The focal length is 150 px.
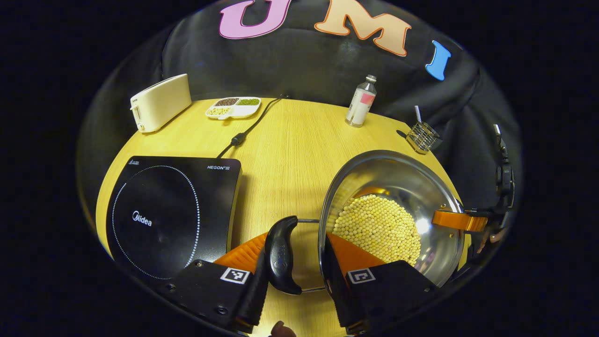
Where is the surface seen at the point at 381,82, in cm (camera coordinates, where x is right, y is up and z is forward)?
(31.3, 38.5, 40.8)

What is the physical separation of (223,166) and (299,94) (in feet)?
1.50

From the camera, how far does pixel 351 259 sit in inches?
3.22

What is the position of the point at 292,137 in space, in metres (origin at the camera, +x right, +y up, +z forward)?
(-0.015, 0.089, 0.332)

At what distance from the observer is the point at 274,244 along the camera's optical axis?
9.7 centimetres

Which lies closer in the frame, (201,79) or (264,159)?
(264,159)

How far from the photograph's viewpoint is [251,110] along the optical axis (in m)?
0.37

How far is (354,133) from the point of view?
38.9cm

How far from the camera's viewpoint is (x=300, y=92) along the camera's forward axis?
1.583ft

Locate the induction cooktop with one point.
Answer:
(173, 213)

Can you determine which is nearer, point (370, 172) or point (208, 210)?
point (208, 210)

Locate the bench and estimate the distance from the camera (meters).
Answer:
(290,140), 0.321 meters

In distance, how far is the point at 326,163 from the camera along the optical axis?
0.945 feet

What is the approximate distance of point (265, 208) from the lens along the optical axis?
8.03 inches

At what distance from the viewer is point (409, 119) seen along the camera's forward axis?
534 millimetres

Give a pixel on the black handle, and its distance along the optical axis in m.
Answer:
[281, 255], 0.089 m

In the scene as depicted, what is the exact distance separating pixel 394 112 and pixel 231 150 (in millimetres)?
668

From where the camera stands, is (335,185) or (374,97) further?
(374,97)

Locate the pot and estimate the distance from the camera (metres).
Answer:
[390,210], 0.198 metres

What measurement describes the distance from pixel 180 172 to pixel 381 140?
0.48 metres

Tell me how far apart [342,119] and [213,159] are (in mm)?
404
